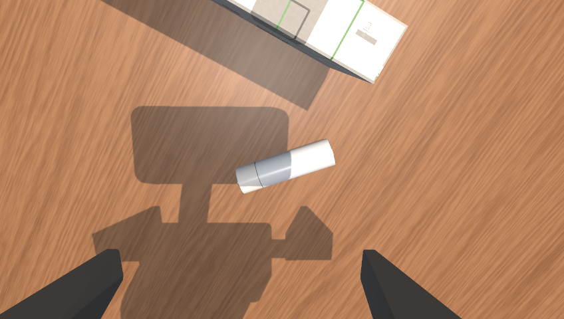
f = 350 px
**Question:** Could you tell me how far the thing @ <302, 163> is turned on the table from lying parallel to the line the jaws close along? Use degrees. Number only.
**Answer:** 19

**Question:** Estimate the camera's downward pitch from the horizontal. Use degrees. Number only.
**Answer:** 71

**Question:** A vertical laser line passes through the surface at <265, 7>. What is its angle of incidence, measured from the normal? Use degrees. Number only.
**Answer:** 0

